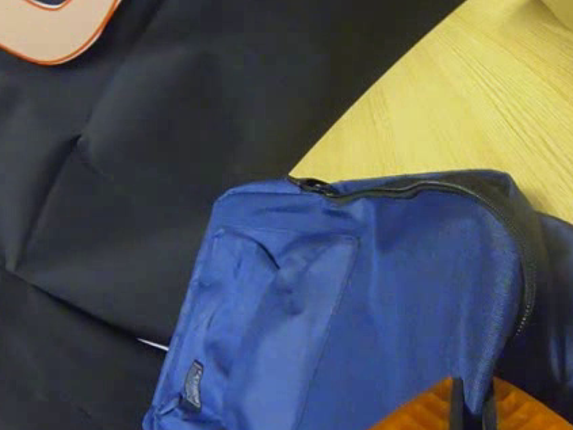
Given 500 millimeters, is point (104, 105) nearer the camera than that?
no
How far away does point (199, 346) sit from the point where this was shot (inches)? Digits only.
15.8
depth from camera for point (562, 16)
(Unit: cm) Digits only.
28.4
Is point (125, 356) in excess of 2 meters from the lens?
no
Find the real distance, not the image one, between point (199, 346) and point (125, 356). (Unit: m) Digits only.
0.447
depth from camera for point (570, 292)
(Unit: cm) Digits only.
15.9
